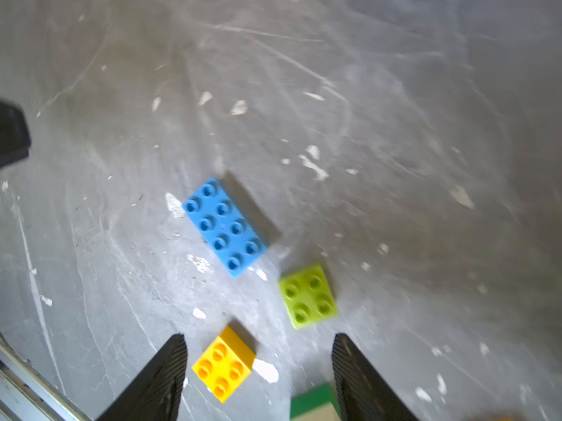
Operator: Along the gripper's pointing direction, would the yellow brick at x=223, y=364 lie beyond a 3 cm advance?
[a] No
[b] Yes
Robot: b
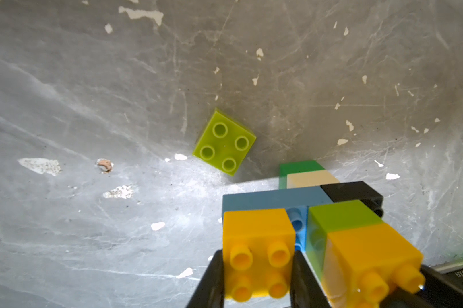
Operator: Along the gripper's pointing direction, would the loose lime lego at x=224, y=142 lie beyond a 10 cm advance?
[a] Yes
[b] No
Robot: b
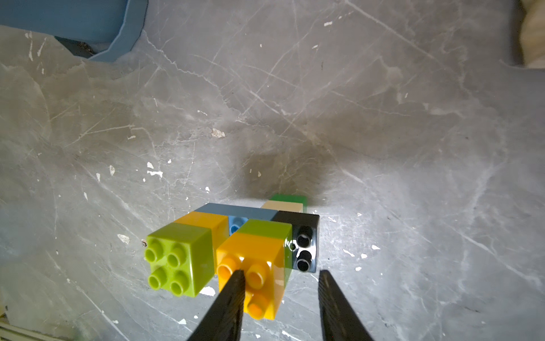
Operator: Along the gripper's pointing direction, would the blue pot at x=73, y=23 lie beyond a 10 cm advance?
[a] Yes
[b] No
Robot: a
